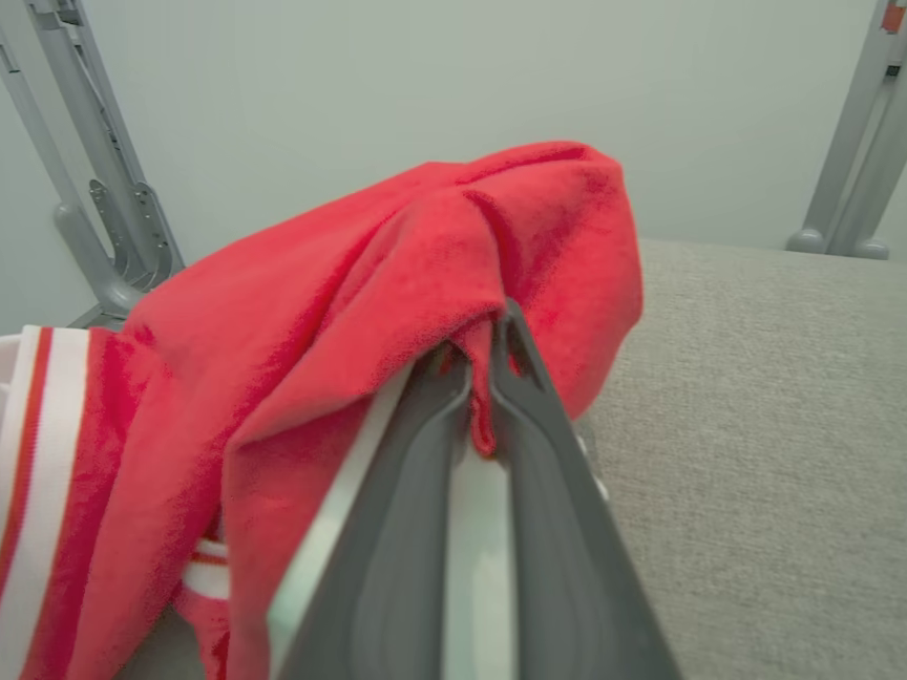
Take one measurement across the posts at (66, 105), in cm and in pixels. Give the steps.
True span ≈ 13.4 cm
Endpoints: (23, 123), (112, 87)
Span in the image = √((112 - 23)² + (123 - 87)²) = 96 px
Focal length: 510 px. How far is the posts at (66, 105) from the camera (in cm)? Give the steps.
Distance = focal length × true span / span in the image = 510 × 13.4 / 96 = 71.2 cm
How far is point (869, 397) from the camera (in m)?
0.22
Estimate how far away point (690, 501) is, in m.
0.19
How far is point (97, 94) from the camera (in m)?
0.75
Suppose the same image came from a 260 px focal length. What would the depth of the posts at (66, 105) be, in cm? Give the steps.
Distance = focal length × true span / span in the image = 260 × 13.4 / 96 = 36.3 cm
